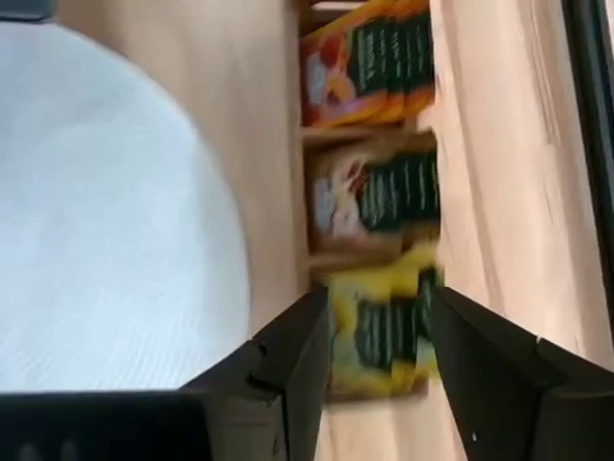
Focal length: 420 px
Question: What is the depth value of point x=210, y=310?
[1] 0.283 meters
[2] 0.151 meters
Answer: 1

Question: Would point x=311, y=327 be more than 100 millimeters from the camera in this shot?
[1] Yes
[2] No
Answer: 2

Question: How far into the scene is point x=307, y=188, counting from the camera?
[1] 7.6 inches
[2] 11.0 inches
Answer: 2

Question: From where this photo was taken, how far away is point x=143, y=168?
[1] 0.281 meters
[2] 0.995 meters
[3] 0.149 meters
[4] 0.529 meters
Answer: 1

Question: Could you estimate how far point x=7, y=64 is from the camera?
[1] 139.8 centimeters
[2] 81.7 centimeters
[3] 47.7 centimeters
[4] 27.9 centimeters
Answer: 4

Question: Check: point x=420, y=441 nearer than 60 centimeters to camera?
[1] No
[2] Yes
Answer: 2

